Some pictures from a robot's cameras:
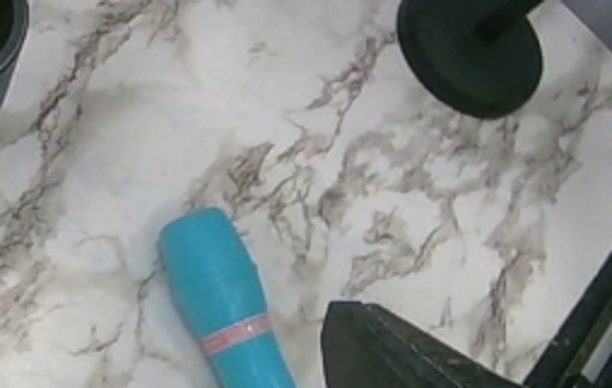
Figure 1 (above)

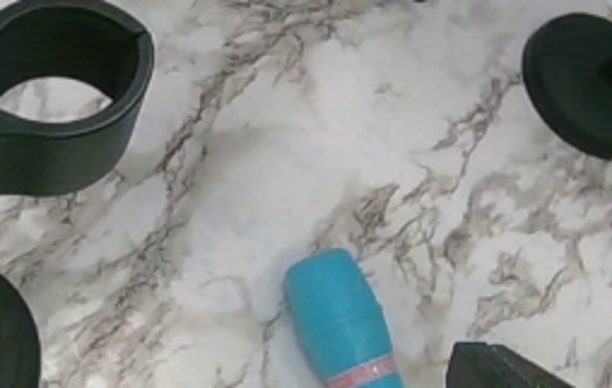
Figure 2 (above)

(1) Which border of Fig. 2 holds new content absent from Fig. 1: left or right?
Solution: left
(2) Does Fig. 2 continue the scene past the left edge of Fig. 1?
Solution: yes
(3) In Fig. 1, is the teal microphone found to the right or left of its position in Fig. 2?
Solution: left
